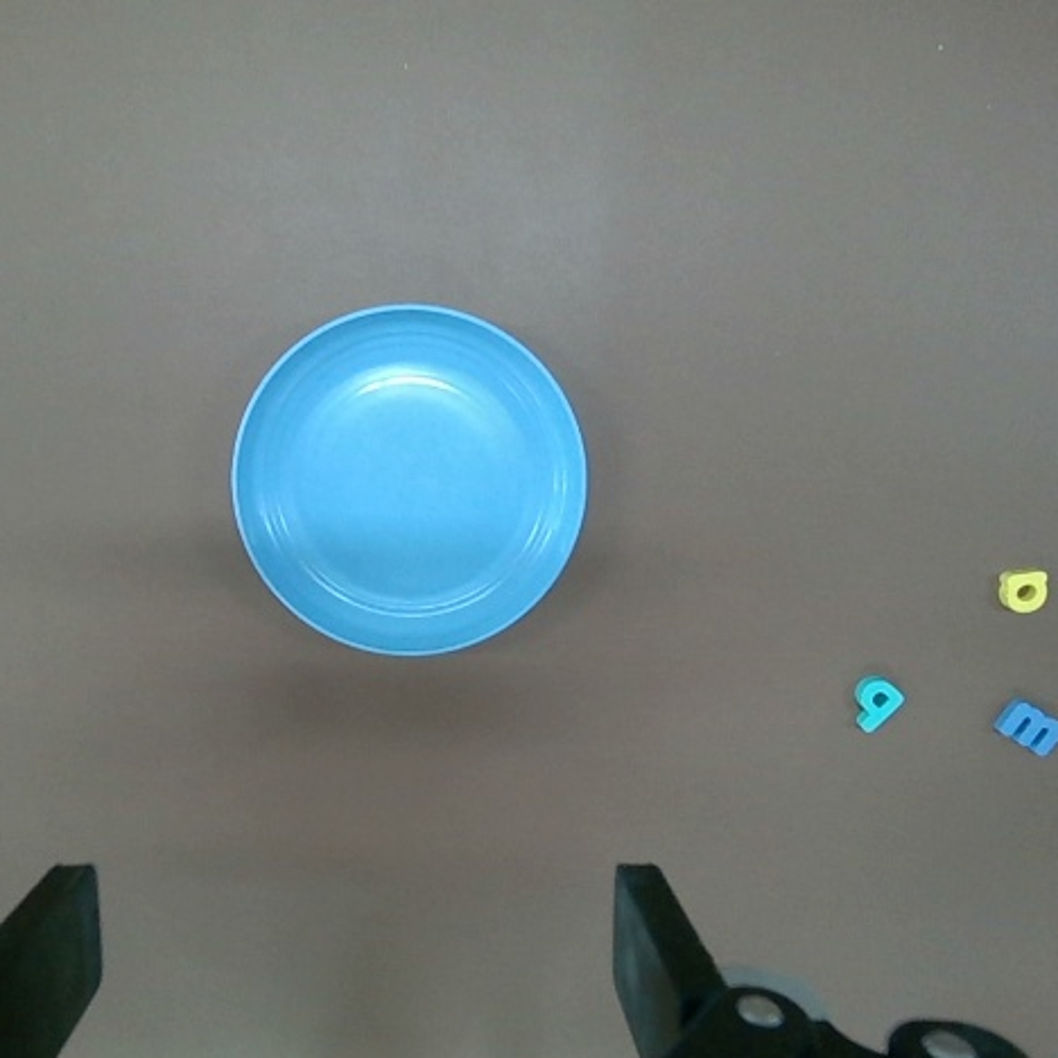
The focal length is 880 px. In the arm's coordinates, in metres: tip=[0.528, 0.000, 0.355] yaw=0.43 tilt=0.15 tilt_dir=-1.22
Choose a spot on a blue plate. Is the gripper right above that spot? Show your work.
Blue plate: pixel (410, 469)
Spot straight below the gripper: (403, 511)
Offset right in the image ≈ 0.004 m
Offset up in the image ≈ 0.025 m
Image right, in the arm's axes = (cos(yaw), sin(yaw)) = (cos(0.43), sin(0.43)) = (0.909, 0.417)
Image up, in the arm's axes = (-sin(yaw), cos(yaw)) = (-0.417, 0.909)
Move = offset right · image right + offset up · image up = 0.004 · (0.909, 0.417) + 0.025 · (-0.417, 0.909) = (-0.007, 0.024) m
Goal = tip + move = (0.528, 0.000) + (-0.007, 0.024) = (0.521, 0.024) m
Length of the move = √((-0.007)² + 0.024²) = 0.025 m
Lined up (within 0.02 m)? 0.025 ≥ 0.02, so no
